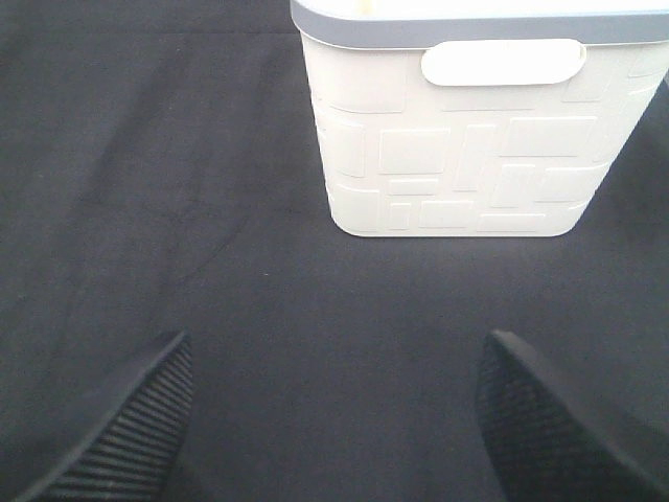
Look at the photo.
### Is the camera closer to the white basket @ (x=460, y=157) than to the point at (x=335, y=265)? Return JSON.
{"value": true}

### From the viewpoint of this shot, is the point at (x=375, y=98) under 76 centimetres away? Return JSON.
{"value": true}

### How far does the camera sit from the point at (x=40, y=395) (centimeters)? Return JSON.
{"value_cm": 39.5}

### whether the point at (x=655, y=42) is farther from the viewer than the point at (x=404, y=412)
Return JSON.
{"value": false}

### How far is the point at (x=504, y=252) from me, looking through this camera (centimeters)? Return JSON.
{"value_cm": 46.8}

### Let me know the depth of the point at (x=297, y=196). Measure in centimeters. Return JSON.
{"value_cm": 52.5}

